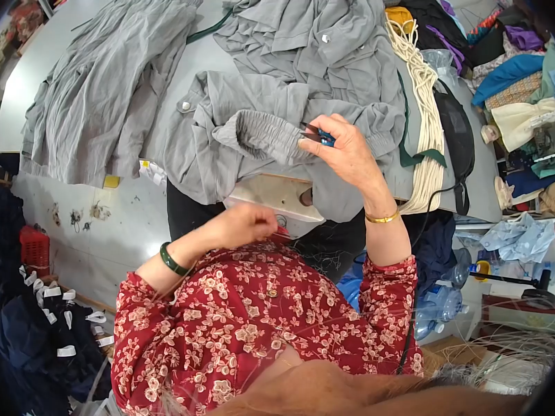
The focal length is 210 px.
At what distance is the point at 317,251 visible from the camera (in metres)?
0.532

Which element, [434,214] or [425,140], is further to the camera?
[434,214]

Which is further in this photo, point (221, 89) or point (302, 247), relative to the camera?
point (302, 247)

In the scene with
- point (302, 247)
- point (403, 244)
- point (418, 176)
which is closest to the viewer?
point (403, 244)

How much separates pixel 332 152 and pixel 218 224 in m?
0.189

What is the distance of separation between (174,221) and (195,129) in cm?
24.7

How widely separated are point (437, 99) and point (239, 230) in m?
0.687

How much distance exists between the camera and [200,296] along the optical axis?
27.5cm

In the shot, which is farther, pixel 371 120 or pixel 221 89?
pixel 371 120

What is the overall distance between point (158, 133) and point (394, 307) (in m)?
0.480

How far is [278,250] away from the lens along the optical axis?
480mm

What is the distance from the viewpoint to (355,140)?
0.240 meters

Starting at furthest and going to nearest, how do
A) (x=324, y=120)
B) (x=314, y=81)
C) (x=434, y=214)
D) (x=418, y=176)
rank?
(x=434, y=214)
(x=418, y=176)
(x=314, y=81)
(x=324, y=120)

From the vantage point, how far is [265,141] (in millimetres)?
300

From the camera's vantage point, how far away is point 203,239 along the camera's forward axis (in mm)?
298

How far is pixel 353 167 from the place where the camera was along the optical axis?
0.807 feet

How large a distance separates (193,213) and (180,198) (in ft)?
0.162

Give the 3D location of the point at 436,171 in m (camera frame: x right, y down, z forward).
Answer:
(0.413, -0.091, 0.434)

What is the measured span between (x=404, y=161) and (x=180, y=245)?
47.9 cm

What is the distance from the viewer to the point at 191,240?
0.984 feet

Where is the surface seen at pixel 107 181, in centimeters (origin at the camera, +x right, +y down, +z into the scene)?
(-99.1, -14.8, 94.6)

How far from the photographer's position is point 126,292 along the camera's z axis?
255 millimetres

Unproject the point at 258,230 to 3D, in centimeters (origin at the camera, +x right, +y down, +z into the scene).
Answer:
(-2.9, 3.5, 33.3)
